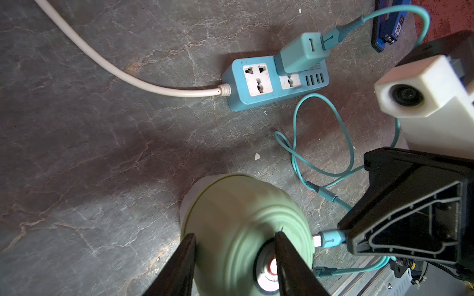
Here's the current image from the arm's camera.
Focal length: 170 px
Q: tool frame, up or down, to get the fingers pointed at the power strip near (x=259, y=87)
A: Up
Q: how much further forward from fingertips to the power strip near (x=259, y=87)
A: 14.7 cm
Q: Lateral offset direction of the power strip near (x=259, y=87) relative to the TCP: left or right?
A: Right
